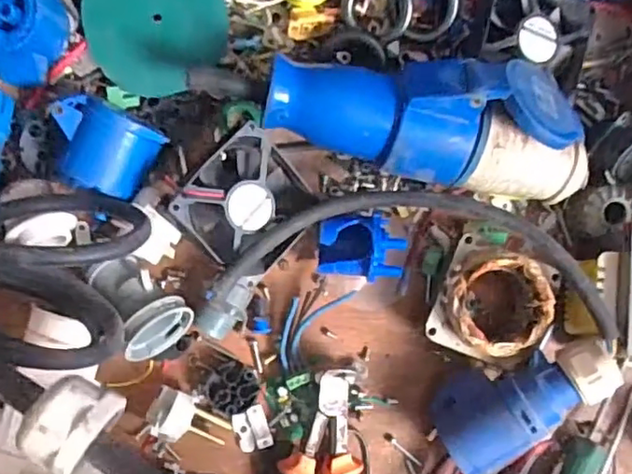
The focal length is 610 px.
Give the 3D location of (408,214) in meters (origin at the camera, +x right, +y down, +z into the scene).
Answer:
(0.069, -0.015, 0.459)

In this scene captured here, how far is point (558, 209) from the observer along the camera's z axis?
1.575 feet

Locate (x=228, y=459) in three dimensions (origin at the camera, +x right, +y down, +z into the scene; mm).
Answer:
(-64, 164, 433)

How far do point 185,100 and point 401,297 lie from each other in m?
0.211

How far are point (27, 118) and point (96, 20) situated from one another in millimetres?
80

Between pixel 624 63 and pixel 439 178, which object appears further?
pixel 624 63

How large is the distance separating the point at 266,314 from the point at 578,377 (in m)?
0.218

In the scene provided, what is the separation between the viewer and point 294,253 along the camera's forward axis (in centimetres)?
45.4

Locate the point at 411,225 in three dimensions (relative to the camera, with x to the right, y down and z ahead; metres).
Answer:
(0.072, -0.007, 0.464)

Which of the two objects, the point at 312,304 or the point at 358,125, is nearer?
the point at 358,125

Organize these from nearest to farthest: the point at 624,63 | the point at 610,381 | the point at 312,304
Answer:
the point at 610,381 < the point at 312,304 < the point at 624,63

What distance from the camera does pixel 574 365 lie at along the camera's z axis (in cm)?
39.5

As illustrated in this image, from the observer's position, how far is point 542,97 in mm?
403

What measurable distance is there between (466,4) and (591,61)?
0.384 feet

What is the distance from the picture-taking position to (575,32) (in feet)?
1.497

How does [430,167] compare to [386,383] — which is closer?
[430,167]

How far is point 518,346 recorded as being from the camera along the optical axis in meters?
0.409

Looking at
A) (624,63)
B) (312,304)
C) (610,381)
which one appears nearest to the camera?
(610,381)

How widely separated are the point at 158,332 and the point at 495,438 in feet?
0.791

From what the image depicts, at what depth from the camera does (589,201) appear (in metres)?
0.457

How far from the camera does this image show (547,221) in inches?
19.03

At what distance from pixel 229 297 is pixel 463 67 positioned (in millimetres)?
212

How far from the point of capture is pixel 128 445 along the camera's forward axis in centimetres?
42.6
